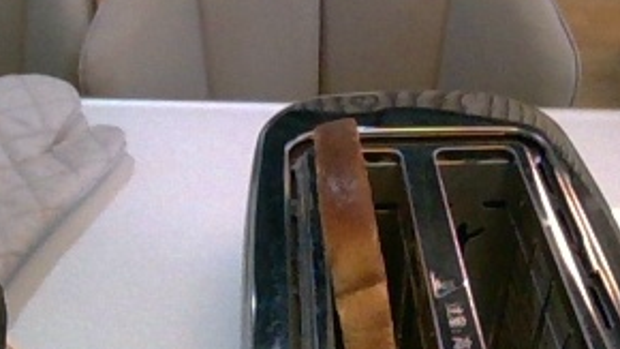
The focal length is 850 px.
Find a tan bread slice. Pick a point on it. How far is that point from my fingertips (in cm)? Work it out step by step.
Where the fingertips would meet: at (351, 308), depth: about 10.0 cm
Tan bread slice: at (343, 183), depth: about 33.1 cm
Forward = object depth - fingertip depth = 33.1 - 10.0 = 23.1 cm
Right of the fingertips: about 1.5 cm
Down from the fingertips: about 0.3 cm
Straight-line distance = sqrt(forward^2 + right^2 + down^2) = sqrt(23.1^2 + 1.5^2 + 0.3^2) = 23.2 cm
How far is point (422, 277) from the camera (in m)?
0.34
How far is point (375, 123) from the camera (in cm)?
41.7
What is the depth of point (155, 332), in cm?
55.5
